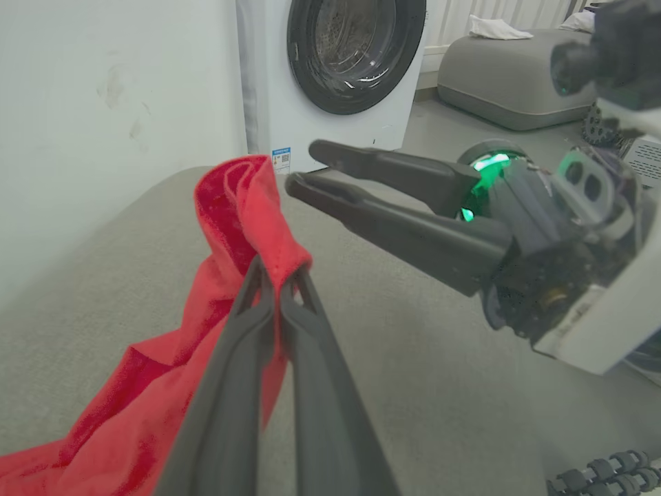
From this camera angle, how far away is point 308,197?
8.24 inches

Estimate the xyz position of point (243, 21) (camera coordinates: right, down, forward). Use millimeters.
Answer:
(-182, -479, 672)

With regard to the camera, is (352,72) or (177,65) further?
(352,72)

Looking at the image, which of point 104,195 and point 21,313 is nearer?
point 21,313

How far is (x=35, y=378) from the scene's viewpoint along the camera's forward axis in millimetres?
263

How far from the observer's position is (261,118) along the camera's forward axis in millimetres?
806

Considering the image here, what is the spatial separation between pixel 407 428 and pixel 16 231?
0.533 meters

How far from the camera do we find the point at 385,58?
953mm

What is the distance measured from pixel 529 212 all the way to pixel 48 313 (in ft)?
1.420

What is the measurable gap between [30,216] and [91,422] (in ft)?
1.187

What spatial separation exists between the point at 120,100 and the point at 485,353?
0.642 m

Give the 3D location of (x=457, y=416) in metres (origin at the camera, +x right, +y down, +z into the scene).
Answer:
(0.101, 0.136, 0.284)

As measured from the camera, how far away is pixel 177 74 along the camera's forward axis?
24.43 inches

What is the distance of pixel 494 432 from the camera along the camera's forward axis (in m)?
0.279

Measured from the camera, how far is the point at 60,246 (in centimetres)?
47.6

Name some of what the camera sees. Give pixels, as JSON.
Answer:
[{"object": "white washing machine", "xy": [336, 69]}]

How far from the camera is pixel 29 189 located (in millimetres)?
414
